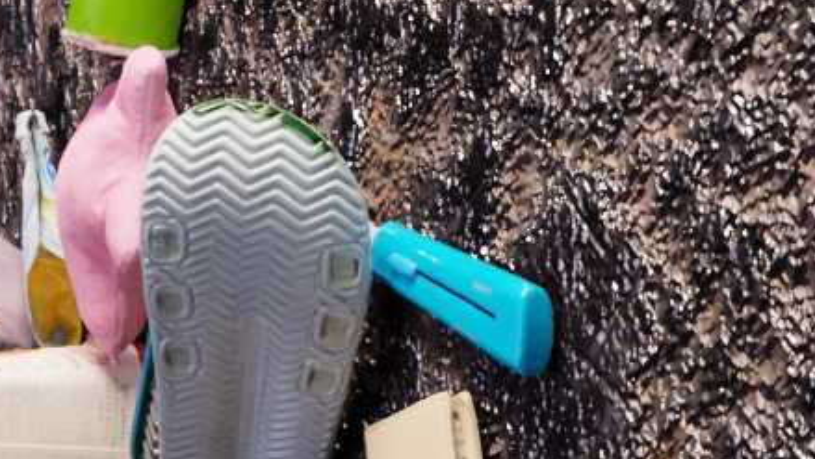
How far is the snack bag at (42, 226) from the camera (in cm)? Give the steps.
Edge pixels: (21, 112), (61, 345)
Physical size ~ 16.2 cm
Size in pixels = sqrt((61 - 21)**2 + (345 - 112)**2) = 236 px
Focal length ~ 1700 px
Distance from the camera = focal length * physical size / size in pixels = 1700 * 16.2 / 236 = 116.7 cm
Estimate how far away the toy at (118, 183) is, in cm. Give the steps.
Edge pixels: (148, 46), (104, 353)
Physical size ~ 18.5 cm
Size in pixels = sqrt((148 - 104)**2 + (353 - 46)**2) = 310 px
Distance from the camera = focal length * physical size / size in pixels = 1700 * 18.5 / 310 = 101.5 cm
